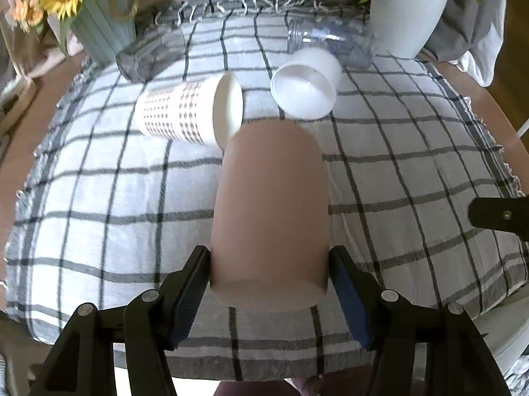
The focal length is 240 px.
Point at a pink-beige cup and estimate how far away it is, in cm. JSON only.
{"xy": [271, 239], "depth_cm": 9.8}
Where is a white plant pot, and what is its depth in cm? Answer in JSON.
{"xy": [404, 15], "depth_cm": 27.2}
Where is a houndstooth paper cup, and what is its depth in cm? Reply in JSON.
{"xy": [202, 111], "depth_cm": 17.6}
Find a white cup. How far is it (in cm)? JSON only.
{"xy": [305, 85], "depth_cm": 22.2}
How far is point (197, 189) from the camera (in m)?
0.207
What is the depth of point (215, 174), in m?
0.215
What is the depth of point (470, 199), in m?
0.205
